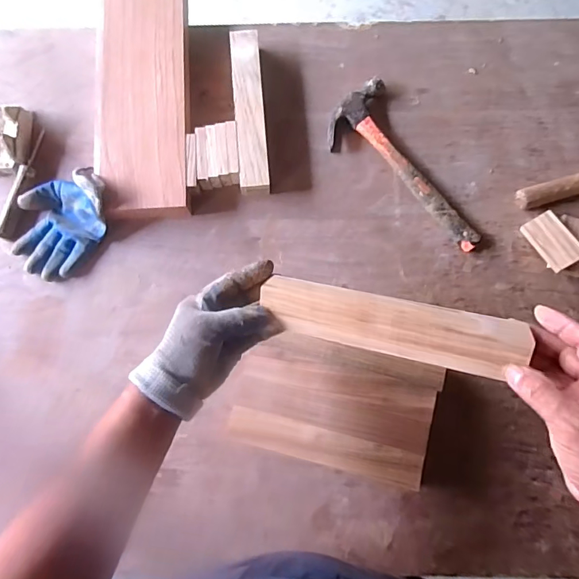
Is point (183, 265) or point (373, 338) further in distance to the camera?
point (183, 265)

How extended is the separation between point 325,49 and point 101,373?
0.606 meters

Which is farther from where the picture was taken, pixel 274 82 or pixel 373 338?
pixel 274 82

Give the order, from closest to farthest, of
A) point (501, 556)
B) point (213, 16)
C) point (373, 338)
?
point (373, 338) < point (501, 556) < point (213, 16)

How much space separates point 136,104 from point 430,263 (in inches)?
19.57

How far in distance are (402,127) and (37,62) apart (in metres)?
0.611

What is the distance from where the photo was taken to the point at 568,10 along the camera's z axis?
144.8 cm

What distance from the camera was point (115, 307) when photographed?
2.125 ft

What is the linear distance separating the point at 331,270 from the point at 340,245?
0.137 feet

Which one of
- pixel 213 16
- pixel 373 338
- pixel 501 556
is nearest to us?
pixel 373 338

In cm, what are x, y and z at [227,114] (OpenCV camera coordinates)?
(-9.8, -27.4, 67.0)

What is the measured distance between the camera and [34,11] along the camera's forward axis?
1.640m

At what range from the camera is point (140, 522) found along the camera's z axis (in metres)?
0.593

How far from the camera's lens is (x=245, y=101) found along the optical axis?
0.641 meters

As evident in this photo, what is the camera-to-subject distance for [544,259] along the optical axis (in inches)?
25.87

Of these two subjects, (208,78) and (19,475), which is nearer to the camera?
(19,475)

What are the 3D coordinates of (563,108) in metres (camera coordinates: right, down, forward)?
(0.415, -0.277, 0.678)

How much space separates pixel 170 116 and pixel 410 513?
65.3 cm

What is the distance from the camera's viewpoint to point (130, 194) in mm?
624

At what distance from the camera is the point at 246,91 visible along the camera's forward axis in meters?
0.642

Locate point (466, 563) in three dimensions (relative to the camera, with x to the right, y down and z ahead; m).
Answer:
(0.226, 0.351, 0.589)

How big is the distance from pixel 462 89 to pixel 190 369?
590 mm

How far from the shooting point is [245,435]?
1.884ft
